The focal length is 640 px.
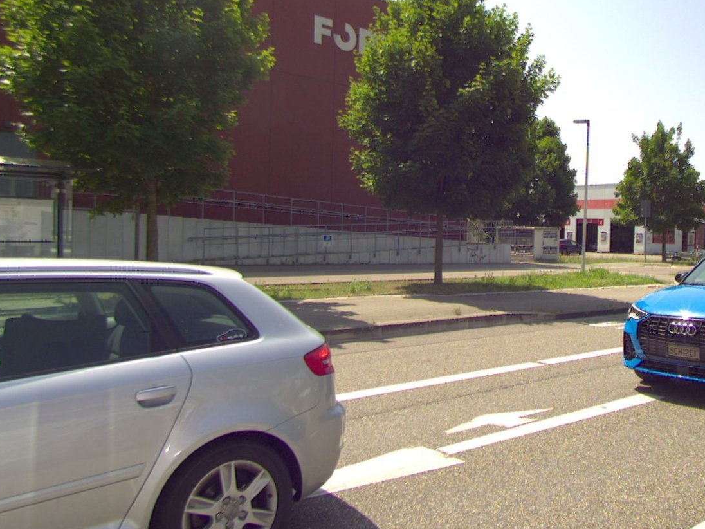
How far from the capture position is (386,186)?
16742 millimetres

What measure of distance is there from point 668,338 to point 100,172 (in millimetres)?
10919

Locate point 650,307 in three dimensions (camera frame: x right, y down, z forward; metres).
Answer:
(3.02, 0.43, 6.15)

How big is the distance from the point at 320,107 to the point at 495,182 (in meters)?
14.1

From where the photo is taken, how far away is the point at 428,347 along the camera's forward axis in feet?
31.1

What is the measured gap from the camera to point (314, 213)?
28567mm

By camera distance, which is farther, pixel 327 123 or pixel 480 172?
pixel 327 123

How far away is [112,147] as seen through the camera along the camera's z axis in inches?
458

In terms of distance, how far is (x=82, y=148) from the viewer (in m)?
11.6

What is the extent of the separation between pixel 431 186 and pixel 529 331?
5682 millimetres

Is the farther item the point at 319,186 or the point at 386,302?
the point at 319,186

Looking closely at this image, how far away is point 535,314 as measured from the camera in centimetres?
1280

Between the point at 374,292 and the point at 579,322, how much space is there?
16.0 feet

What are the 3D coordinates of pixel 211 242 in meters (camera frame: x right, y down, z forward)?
(-5.06, -0.81, 24.44)

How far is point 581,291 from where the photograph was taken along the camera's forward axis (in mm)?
16955

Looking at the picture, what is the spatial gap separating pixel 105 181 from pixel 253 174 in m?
14.0

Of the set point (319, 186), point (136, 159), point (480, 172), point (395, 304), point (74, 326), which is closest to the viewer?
point (74, 326)

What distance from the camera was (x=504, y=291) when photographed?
16.7 m

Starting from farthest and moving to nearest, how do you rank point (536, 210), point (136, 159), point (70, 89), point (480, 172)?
1. point (536, 210)
2. point (480, 172)
3. point (136, 159)
4. point (70, 89)

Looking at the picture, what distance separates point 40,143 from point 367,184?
7620 millimetres

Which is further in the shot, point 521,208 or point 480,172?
point 521,208

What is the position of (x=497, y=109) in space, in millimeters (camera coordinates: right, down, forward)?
(3561, -3664, 15237)

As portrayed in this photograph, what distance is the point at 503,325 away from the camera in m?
11.9
